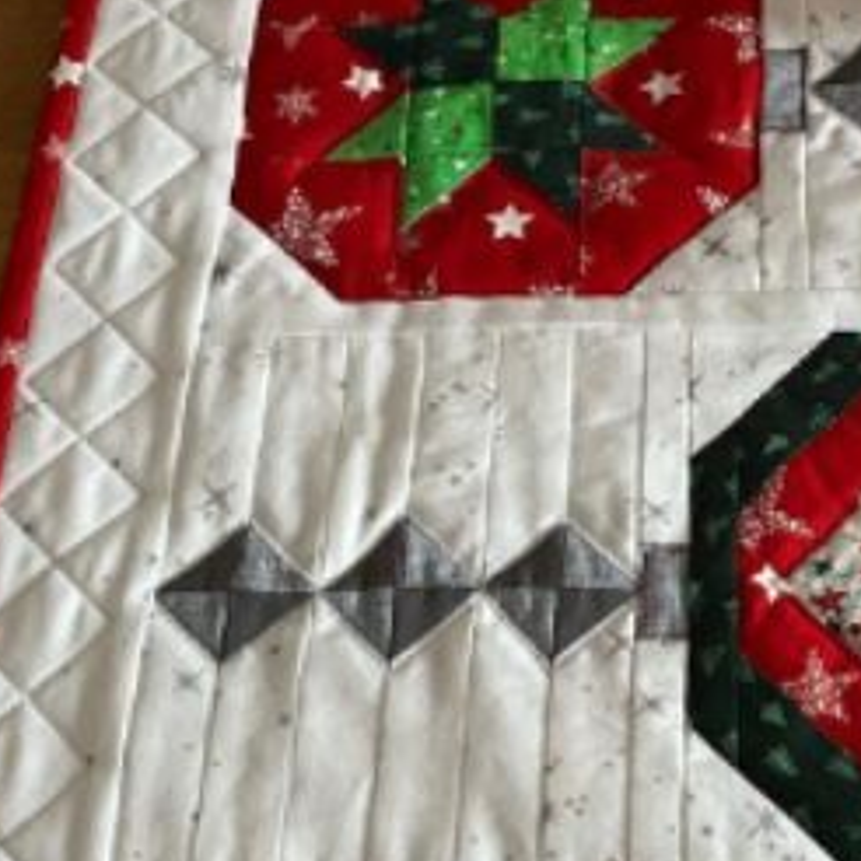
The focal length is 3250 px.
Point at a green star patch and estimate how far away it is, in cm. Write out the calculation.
Position in the image: (498, 92)
Opposite edges: (334, 152), (666, 29)
Size in pixels = sqrt((666 - 334)^2 + (152 - 29)^2) = 354 px
Real size ≈ 9.7 cm
Distance from the camera = focal length * real size / size in pixels = 3250 * 9.7 / 354 = 89.1 cm
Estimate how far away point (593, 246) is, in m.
0.861
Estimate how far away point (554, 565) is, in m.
0.814
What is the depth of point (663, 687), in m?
0.797
